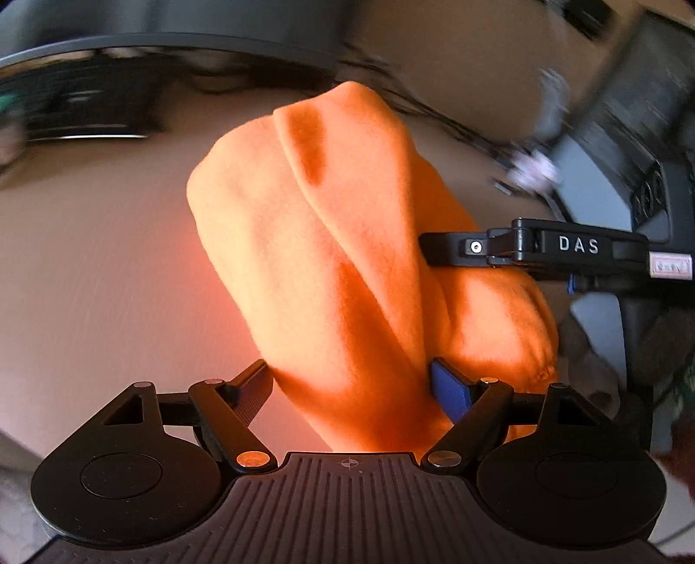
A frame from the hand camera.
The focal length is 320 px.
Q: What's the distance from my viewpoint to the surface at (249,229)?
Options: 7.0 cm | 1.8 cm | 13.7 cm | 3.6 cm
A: 13.7 cm
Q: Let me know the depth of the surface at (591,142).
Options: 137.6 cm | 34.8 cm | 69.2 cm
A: 34.8 cm
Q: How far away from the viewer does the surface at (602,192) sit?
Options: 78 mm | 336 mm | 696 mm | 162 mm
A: 336 mm
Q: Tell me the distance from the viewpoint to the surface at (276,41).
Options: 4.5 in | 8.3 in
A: 8.3 in
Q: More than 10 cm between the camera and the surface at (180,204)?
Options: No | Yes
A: Yes
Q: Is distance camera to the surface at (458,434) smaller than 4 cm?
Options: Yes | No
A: No
